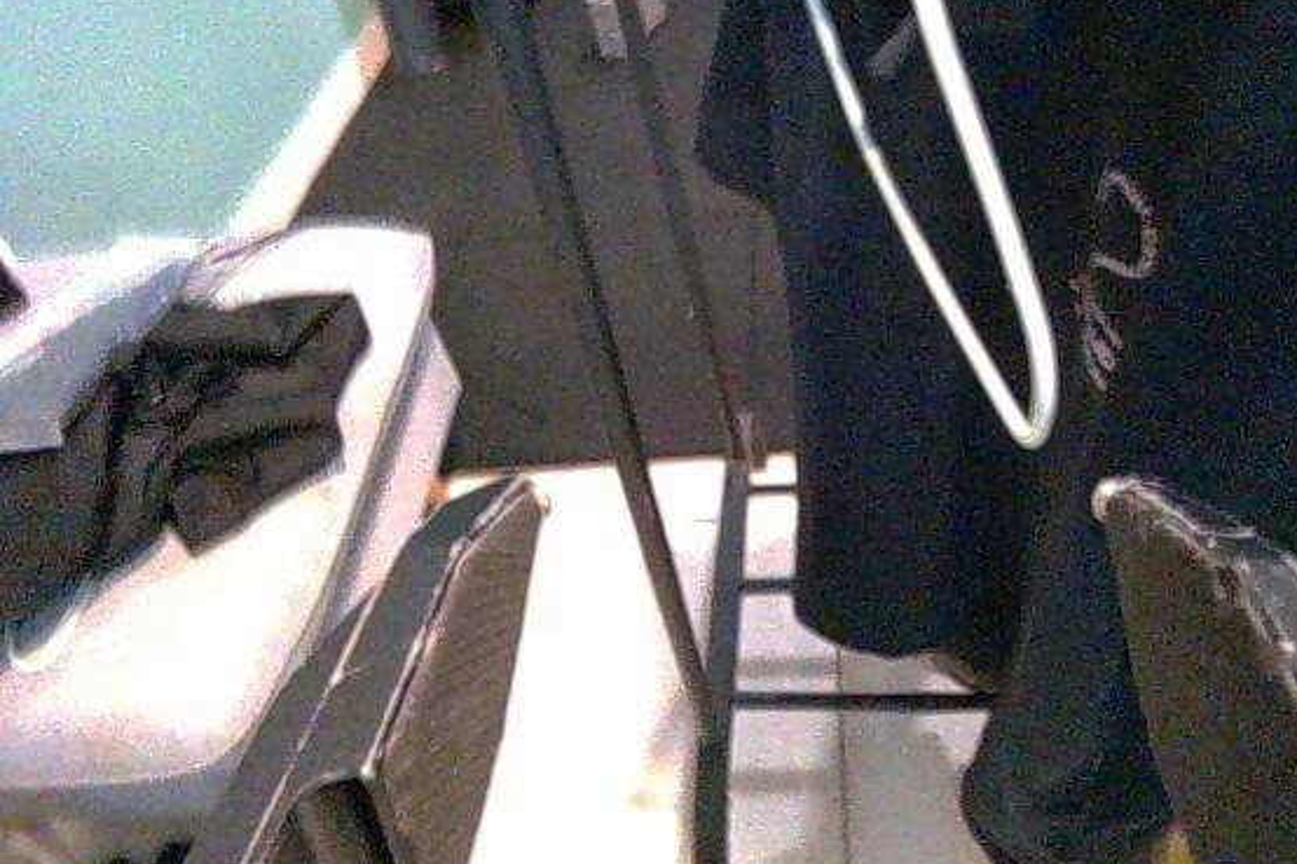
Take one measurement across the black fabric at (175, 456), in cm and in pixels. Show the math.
Physical size ≈ 14.4 cm
Endpoints: (110, 361), (227, 531)
Size in the image = √((227 − 110)² + (531 − 361)²) = 206 px
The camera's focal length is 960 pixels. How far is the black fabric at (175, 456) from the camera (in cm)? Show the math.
Depth = focal length × physical size ÷ size in the image = 960 × 14.4 ÷ 206 = 67.1 cm
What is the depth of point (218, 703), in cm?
62.7
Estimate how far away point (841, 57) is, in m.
0.381
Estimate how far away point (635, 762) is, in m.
0.943
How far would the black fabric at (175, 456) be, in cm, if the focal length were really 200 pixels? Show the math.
Depth = focal length × physical size ÷ size in the image = 200 × 14.4 ÷ 206 = 14.0 cm
